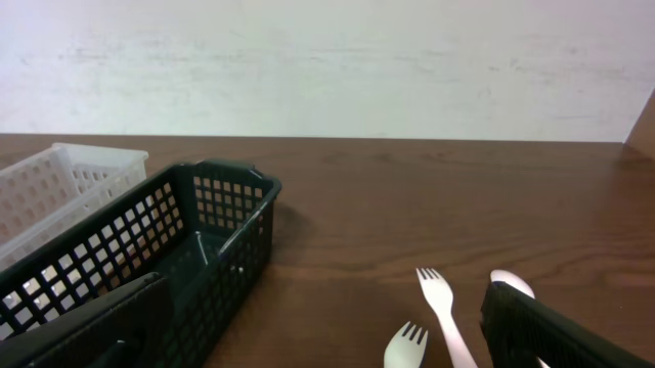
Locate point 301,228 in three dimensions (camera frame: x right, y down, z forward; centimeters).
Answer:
(-2.7, 5.4, 39.4)

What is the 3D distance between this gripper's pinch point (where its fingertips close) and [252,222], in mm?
181

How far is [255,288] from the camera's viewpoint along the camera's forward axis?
31.5cm

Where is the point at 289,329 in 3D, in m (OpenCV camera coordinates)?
(-0.030, 0.123, 0.277)

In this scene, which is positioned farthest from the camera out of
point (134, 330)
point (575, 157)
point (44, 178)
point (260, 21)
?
point (575, 157)

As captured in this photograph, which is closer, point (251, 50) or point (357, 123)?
point (251, 50)

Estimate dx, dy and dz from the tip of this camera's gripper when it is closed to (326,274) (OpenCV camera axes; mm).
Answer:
(3, 57, 236)

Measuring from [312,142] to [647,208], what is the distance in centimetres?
49.0

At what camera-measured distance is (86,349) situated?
0.211 ft

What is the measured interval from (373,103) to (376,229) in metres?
0.274

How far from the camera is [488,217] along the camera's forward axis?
414 millimetres

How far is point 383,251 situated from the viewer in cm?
35.9

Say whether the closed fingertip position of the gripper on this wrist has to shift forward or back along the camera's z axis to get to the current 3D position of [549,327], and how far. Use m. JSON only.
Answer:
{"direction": "back", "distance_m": 0.026}

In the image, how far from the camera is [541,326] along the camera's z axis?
0.233ft

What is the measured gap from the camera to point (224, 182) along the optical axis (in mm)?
338

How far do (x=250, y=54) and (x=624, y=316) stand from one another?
0.565 meters

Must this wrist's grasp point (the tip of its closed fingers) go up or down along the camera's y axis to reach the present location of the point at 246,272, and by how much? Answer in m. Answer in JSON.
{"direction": "down", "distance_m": 0.042}

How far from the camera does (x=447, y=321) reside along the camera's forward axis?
0.927 feet

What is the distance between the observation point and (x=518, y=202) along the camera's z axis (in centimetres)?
44.1

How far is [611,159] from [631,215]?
18.3 cm

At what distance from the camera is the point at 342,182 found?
0.486 metres

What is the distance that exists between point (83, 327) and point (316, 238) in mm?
316

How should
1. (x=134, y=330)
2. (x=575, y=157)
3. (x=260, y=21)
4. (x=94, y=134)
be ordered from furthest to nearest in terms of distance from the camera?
(x=94, y=134), (x=575, y=157), (x=260, y=21), (x=134, y=330)

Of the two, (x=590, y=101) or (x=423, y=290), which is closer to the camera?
(x=423, y=290)

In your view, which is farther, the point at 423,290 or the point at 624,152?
the point at 624,152

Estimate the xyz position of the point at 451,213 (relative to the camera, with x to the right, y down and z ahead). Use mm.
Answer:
(162, 39, 422)

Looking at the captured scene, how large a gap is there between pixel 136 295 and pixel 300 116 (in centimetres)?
53.5
